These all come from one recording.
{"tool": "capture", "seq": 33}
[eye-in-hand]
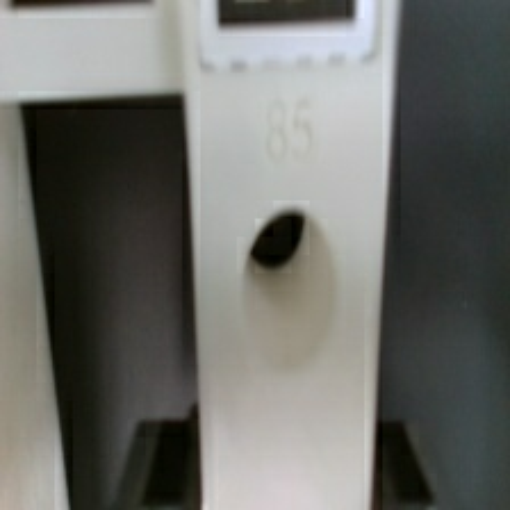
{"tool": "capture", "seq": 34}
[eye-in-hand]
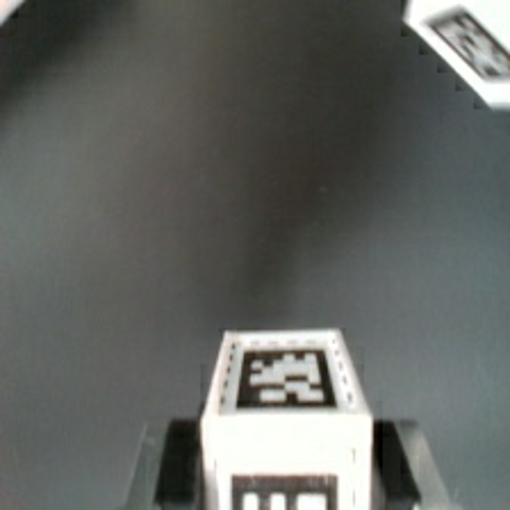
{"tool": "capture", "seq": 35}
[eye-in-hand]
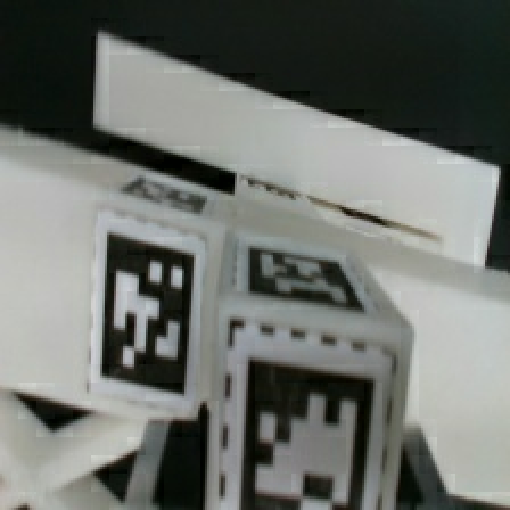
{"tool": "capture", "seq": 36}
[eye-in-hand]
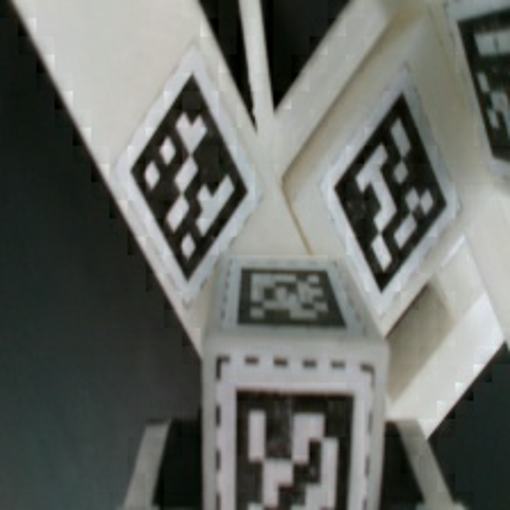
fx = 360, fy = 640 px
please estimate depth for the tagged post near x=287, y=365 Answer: Estimated at 2.2 inches.
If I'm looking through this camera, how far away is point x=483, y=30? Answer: The camera is 2.8 inches from point x=483, y=30.
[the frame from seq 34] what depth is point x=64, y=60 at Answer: About 4.4 inches.
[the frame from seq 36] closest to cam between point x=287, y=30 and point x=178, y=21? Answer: Point x=178, y=21 is closer to the camera.
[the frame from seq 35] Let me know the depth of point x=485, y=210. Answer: The camera is 5.9 inches from point x=485, y=210.
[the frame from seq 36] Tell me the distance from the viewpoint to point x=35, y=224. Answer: Roughly 7.3 inches.
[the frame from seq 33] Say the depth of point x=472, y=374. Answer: It's 4.0 inches away.
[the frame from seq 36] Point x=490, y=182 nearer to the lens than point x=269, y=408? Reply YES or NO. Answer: NO
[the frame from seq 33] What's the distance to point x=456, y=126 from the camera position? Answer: Depth: 3.5 inches.
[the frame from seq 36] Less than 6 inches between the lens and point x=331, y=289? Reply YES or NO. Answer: YES
